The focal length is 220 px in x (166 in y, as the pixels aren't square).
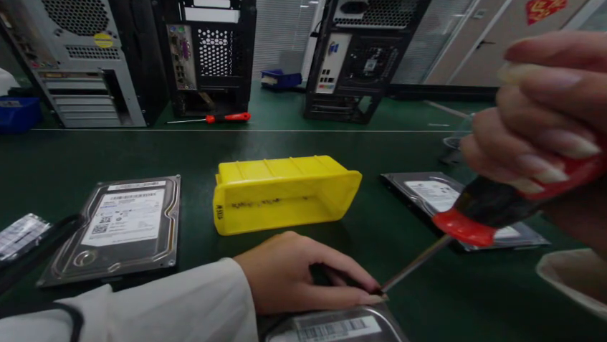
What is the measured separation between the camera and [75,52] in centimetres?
26.2

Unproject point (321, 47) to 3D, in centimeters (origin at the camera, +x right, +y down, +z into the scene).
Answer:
(4.0, -34.2, 44.7)

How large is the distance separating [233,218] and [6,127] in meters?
0.553

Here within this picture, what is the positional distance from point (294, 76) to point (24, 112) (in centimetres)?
78.8

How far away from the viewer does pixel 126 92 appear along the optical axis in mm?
343

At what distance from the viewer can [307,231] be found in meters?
0.273

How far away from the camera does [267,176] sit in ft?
0.738

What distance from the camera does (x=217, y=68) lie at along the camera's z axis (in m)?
0.411

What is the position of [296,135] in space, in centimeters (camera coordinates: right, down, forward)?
(-1.7, -11.6, 54.8)

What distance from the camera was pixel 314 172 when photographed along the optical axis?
0.237 metres

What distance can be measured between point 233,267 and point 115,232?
0.422 feet

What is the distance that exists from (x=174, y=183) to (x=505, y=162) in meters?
0.284

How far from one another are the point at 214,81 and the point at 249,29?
15.2cm

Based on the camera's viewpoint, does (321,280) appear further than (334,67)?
No

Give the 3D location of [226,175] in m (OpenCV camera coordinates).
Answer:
(-0.078, 0.007, 0.217)

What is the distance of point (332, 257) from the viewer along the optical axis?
19.6cm

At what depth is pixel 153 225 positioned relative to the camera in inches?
8.20

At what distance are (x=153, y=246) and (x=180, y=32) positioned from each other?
1.530ft

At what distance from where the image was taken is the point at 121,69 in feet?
1.014
